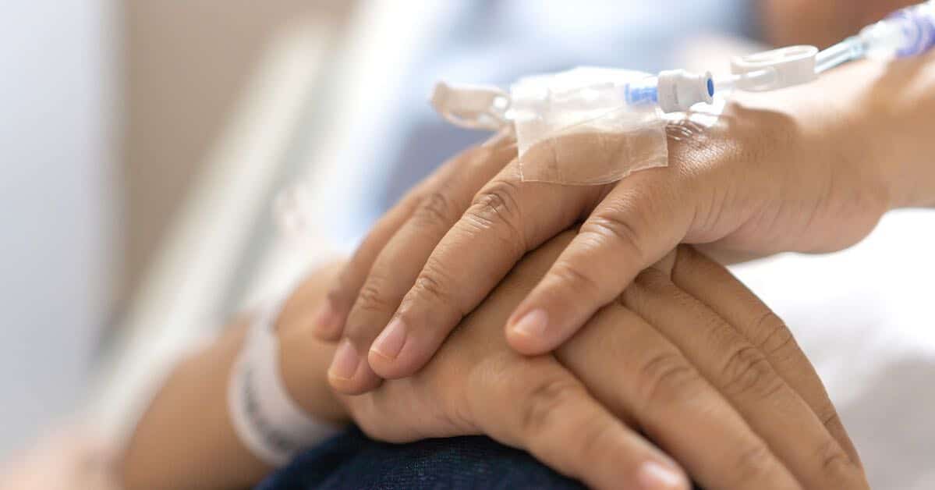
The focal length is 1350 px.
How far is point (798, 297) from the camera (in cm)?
46.0
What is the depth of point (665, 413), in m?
0.344
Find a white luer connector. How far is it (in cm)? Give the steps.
Pixel: (684, 90)
Edges: (658, 93), (713, 86)
Size in pixels = sqrt((713 - 658)**2 + (93 - 86)**2) = 55 px
Actual size ~ 1.6 cm
Distance = focal length * actual size / size in pixels = 1350 * 1.6 / 55 = 39.3 cm
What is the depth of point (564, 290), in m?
0.353
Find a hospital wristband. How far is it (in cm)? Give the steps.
Pixel: (268, 399)
Edges: (253, 320), (285, 462)
Size in pixels = sqrt((285 - 253)**2 + (462 - 320)**2) = 146 px
Actual size ~ 5.0 cm
Distance = focal length * actual size / size in pixels = 1350 * 5.0 / 146 = 46.2 cm
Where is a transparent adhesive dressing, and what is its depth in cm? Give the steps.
Pixel: (583, 127)
Edges: (511, 118), (664, 136)
Size in pixels = sqrt((664 - 511)**2 + (136 - 118)**2) = 154 px
Actual size ~ 4.5 cm
Distance = focal length * actual size / size in pixels = 1350 * 4.5 / 154 = 39.4 cm
